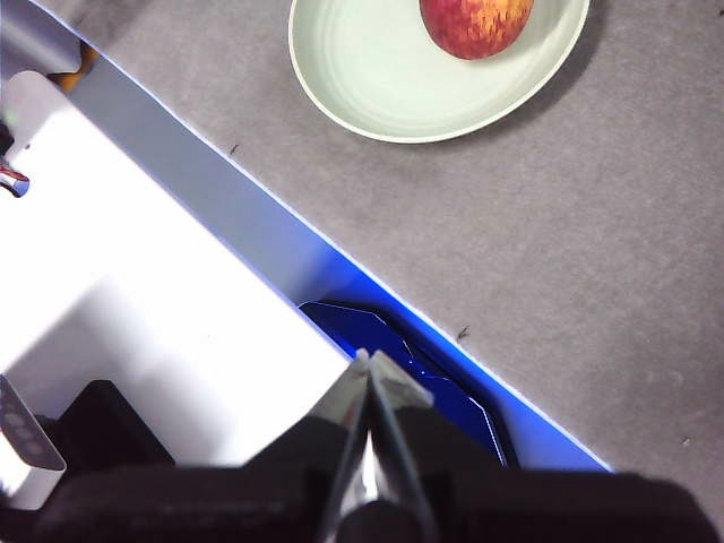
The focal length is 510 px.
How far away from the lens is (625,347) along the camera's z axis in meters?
0.28

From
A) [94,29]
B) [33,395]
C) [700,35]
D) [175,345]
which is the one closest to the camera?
[700,35]

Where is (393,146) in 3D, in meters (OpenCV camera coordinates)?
(0.015, -0.086, 0.353)

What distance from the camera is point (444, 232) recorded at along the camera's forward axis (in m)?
0.33

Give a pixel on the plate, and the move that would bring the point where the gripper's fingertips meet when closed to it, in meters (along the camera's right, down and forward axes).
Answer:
(372,78), offset (0.001, -0.163, 0.232)

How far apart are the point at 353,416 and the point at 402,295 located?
0.759 feet

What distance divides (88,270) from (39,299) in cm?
5.1

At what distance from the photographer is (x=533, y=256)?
0.31 m

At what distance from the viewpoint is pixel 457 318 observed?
0.32 m

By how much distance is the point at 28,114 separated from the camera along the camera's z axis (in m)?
0.46

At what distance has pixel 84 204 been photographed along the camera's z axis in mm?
418

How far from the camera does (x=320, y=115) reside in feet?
1.23

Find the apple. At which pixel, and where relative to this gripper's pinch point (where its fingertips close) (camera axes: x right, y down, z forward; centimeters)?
(474, 23), offset (6.0, -16.9, 16.3)

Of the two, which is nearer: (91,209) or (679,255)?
(679,255)

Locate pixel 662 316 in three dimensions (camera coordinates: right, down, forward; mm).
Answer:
(161, 26, 283)

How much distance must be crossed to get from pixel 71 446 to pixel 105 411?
0.117ft

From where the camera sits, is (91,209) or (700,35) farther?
(91,209)

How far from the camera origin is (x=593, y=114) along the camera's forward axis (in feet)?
1.04

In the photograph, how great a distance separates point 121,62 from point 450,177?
30.7 cm
